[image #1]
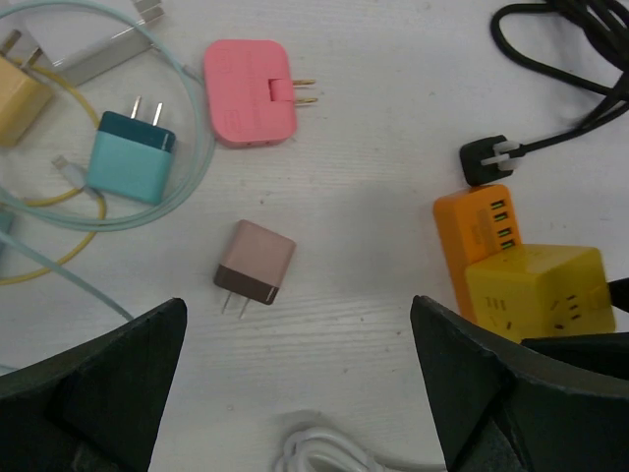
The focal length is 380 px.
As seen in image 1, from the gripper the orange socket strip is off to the right.
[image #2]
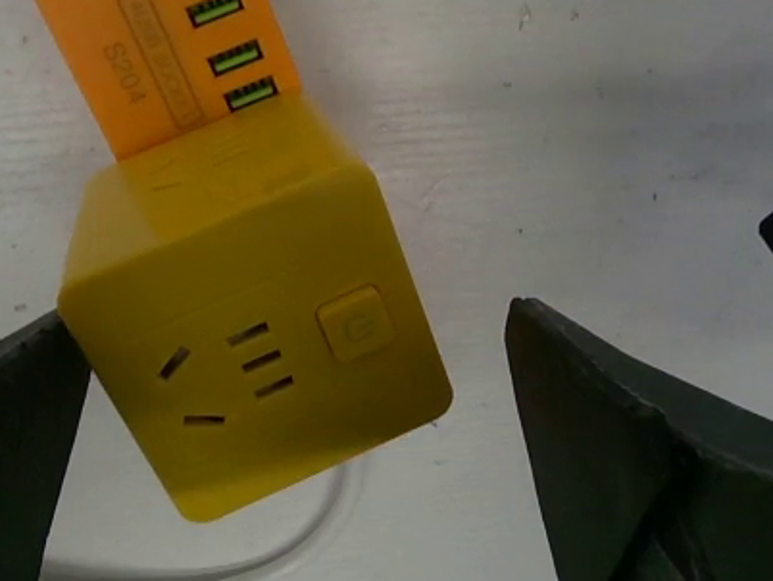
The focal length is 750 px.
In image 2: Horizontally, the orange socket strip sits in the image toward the left.
